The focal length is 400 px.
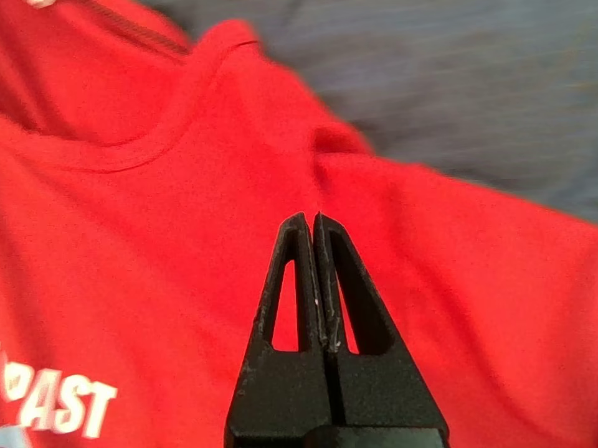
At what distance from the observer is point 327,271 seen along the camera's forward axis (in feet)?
0.326

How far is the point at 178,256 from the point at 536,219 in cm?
15.4

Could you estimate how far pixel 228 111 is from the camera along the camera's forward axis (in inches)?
7.23

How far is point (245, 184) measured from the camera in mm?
182

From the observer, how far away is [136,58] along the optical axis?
19.4 cm

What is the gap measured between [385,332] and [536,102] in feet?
0.502

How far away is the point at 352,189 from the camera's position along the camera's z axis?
167 mm

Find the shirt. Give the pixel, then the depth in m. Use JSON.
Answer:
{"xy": [189, 249], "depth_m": 0.184}

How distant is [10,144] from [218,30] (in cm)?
12.1

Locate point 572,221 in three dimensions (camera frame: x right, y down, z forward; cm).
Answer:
(10.8, -0.1, 16.3)

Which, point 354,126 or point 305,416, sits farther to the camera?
point 354,126

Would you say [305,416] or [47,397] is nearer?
[305,416]

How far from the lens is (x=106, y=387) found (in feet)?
0.614

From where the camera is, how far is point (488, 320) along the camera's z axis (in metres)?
0.151

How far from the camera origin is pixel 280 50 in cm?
19.5

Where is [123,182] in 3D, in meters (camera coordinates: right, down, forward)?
(-0.086, -0.020, 0.191)

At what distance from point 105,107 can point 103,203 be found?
49mm
